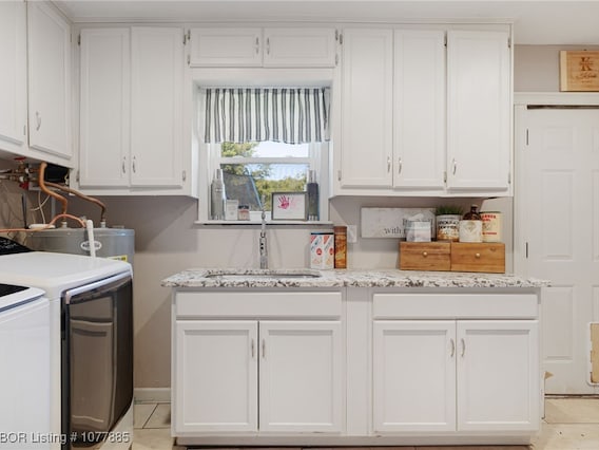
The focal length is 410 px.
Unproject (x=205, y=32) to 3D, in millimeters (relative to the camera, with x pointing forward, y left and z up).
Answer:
(2330, 539, 1101)

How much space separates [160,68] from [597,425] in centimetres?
322

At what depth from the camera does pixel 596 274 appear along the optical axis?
107 inches

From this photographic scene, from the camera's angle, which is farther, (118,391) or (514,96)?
(514,96)

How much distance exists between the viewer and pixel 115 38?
2.33m

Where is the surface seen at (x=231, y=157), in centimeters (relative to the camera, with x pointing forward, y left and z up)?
(277, 46, 45)

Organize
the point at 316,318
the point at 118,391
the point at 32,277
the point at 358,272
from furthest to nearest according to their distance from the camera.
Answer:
the point at 358,272 > the point at 316,318 > the point at 118,391 > the point at 32,277

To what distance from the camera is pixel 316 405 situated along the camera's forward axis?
200 centimetres

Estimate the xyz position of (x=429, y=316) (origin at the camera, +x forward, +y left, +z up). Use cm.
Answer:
(201, -64, -45)

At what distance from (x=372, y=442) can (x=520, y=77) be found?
2436 millimetres

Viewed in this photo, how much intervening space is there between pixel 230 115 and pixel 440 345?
72.1 inches

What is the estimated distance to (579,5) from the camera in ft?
7.29

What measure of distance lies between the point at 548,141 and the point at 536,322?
1.35 m

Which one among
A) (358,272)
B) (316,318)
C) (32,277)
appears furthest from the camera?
(358,272)

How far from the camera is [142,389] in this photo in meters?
2.64

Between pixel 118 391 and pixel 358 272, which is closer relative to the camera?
pixel 118 391

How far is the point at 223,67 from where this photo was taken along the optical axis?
2339mm

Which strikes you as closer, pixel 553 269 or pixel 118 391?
pixel 118 391

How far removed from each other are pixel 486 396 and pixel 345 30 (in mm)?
2097

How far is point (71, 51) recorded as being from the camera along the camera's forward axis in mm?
2325

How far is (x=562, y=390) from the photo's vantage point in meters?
2.71

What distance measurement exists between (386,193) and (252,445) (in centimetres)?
152

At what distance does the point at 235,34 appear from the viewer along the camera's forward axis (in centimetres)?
233
